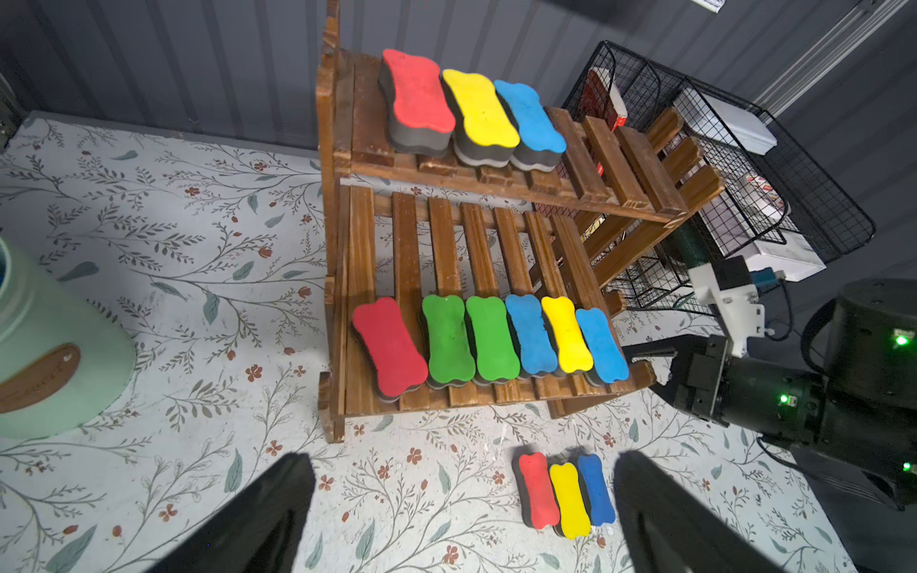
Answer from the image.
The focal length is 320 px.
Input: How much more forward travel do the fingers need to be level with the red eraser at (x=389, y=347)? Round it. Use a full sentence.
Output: Only counting the approach direction, the red eraser at (x=389, y=347) is forward of the fingertip plane by 13 centimetres.
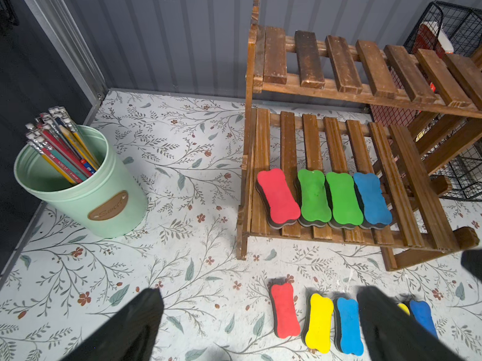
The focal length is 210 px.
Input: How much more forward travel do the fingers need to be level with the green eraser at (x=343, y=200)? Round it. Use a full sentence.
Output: Only counting the approach direction, the green eraser at (x=343, y=200) is forward of the fingertip plane by 16 centimetres.
